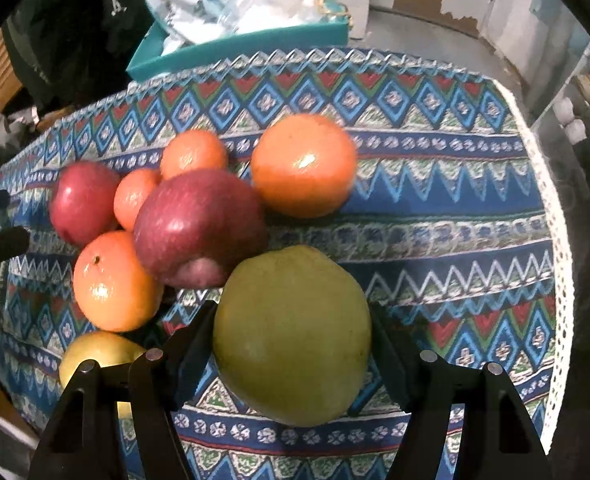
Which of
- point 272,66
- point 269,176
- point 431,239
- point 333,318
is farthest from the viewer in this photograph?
point 272,66

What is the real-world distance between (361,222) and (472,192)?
0.10 m

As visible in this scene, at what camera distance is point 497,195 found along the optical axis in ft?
0.48

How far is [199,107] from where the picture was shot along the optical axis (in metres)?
0.19

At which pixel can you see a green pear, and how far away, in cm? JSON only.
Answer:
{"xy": [292, 336], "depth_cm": 7.6}

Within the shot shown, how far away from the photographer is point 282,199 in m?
0.13

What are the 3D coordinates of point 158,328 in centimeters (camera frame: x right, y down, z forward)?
(-9.8, 6.3, 15.2)

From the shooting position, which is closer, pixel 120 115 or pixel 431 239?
pixel 431 239

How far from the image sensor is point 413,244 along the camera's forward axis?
15.4 centimetres

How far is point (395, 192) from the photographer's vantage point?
6.50 inches

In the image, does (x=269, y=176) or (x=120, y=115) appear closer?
(x=269, y=176)

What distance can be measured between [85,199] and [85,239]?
0.107ft

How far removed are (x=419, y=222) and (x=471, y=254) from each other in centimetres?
4.5

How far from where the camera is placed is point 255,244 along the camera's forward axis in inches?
4.99

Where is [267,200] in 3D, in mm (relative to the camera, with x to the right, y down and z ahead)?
(-15, -22, 139)

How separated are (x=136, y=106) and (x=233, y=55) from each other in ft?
0.58

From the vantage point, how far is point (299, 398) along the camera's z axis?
7.5 centimetres

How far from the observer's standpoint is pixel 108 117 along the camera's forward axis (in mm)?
193
